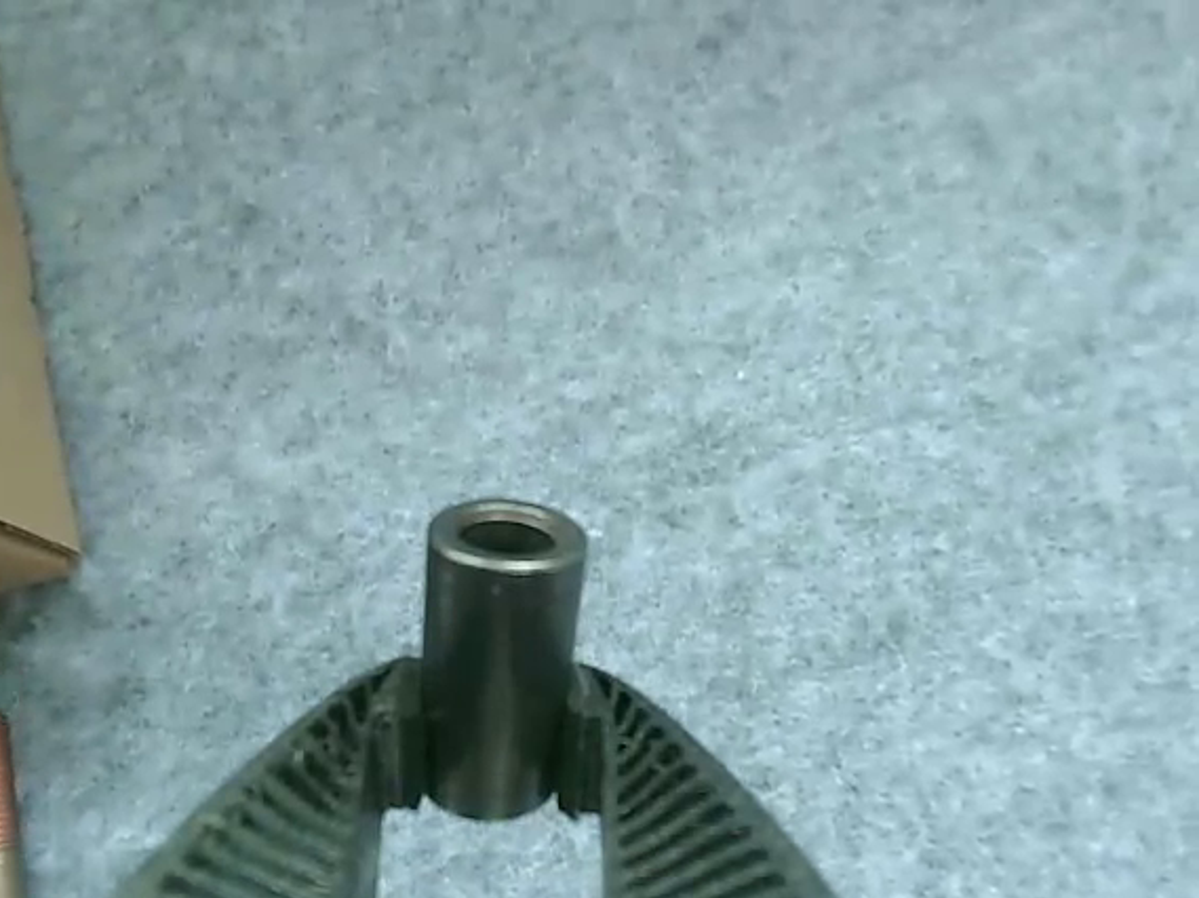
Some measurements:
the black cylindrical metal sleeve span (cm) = 3.8
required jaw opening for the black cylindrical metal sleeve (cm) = 1.7
